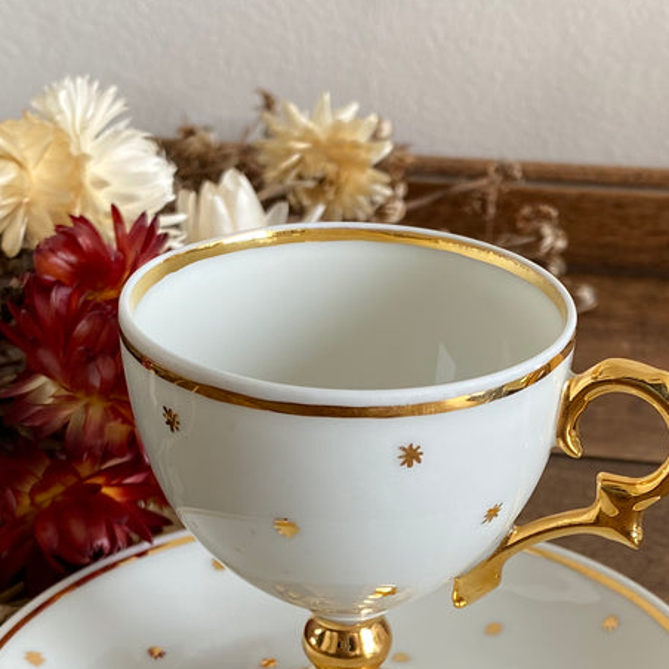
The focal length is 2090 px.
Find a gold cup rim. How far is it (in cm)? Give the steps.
Location: (355, 401)
Edges: (117, 321), (573, 333)
Apparent size = sqrt((573 - 117)^2 + (333 - 321)^2) = 456 px
Physical size: about 6.2 cm
Depth = focal length * physical size / apparent size = 2090 * 6.2 / 456 = 28.4 cm
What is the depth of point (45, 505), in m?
0.367
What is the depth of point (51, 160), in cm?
39.9
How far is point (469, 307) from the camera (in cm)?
32.3
